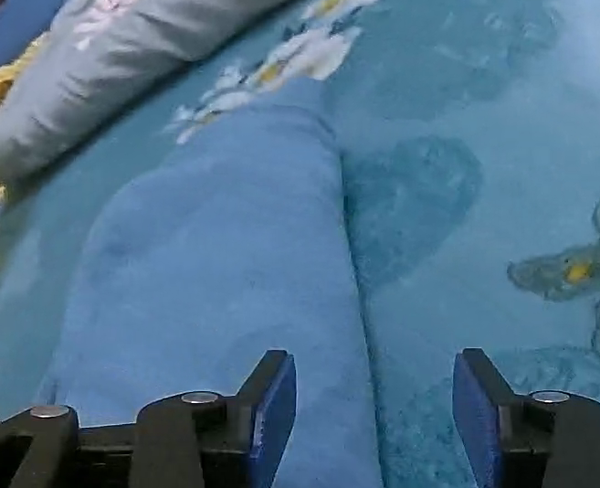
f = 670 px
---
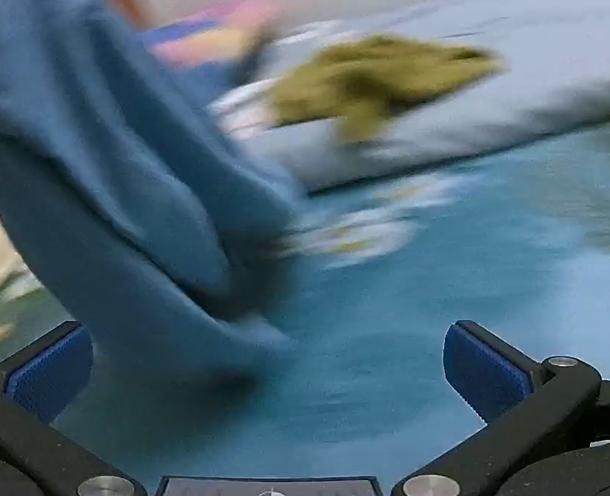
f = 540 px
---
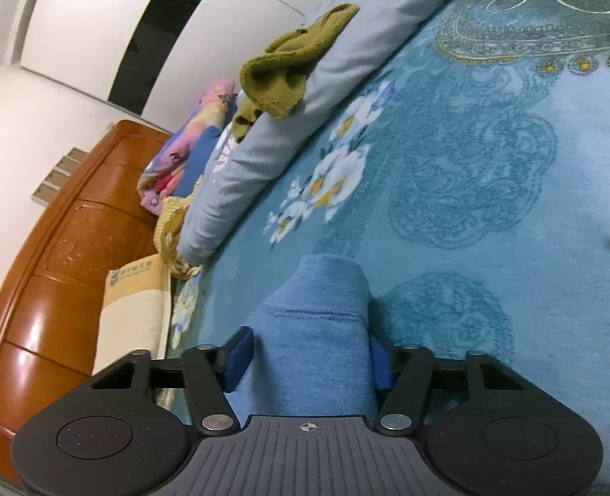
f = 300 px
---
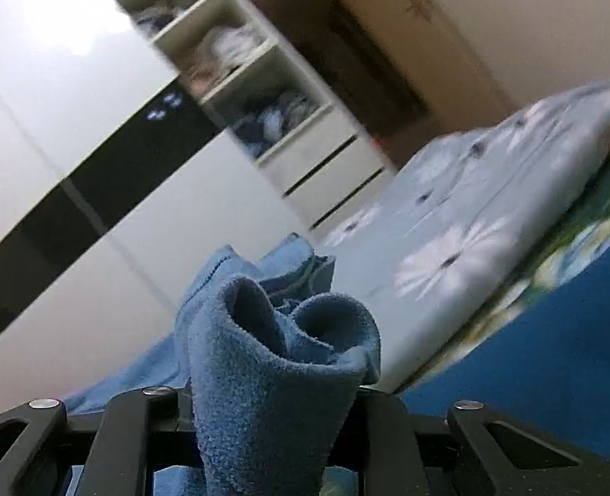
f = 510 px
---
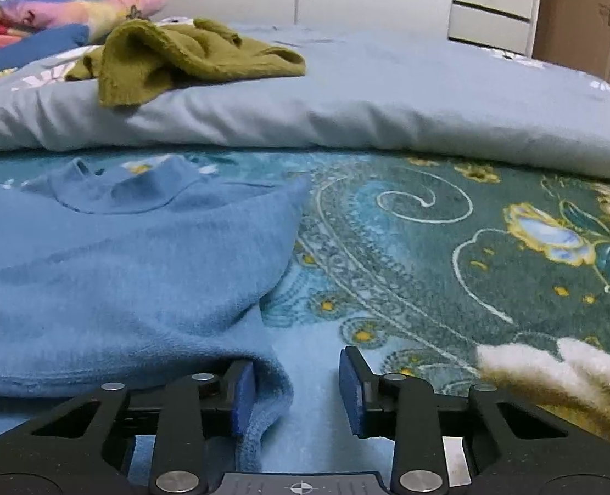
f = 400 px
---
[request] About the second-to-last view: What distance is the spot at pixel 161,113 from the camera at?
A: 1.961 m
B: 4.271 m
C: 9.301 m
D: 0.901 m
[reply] A
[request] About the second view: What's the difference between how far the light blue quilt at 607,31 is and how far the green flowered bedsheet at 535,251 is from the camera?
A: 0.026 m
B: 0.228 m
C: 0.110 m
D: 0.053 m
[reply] B
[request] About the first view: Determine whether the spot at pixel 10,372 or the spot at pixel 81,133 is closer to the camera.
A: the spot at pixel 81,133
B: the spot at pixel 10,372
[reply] B
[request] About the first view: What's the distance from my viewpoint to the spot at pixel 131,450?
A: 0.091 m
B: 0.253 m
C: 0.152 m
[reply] A
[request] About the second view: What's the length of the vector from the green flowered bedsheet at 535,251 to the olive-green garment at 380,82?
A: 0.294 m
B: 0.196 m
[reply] A
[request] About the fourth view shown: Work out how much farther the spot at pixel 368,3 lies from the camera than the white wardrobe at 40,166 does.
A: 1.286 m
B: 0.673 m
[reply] A
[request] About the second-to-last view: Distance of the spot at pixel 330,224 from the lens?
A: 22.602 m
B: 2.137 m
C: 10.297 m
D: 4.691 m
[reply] B
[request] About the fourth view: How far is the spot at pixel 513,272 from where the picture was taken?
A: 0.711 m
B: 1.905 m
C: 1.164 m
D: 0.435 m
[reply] A
